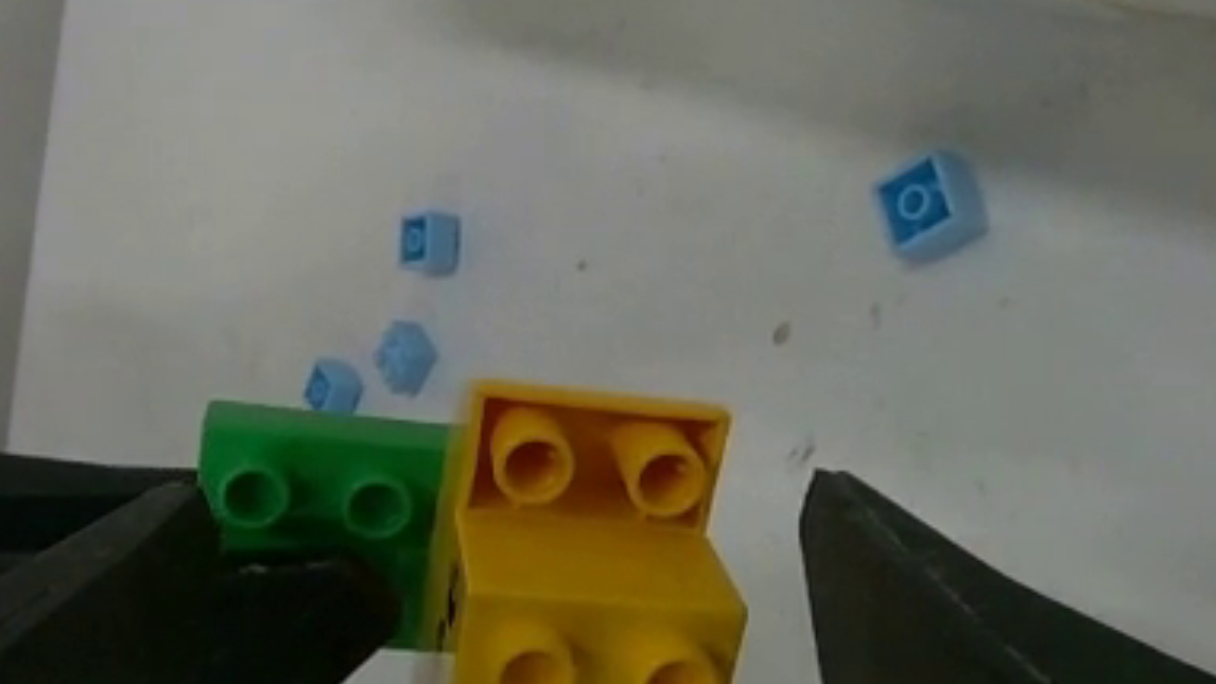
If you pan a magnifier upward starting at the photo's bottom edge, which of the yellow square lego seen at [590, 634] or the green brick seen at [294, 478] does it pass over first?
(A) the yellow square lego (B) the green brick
A
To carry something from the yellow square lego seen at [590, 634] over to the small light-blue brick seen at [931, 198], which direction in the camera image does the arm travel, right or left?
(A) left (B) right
B
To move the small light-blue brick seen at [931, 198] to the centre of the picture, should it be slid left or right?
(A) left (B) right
A
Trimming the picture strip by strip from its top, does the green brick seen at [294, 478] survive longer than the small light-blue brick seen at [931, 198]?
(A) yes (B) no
A
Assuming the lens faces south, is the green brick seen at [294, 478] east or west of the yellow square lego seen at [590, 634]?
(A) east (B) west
A
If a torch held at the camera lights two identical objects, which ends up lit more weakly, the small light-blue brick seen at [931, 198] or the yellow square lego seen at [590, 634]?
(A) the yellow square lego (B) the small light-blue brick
B
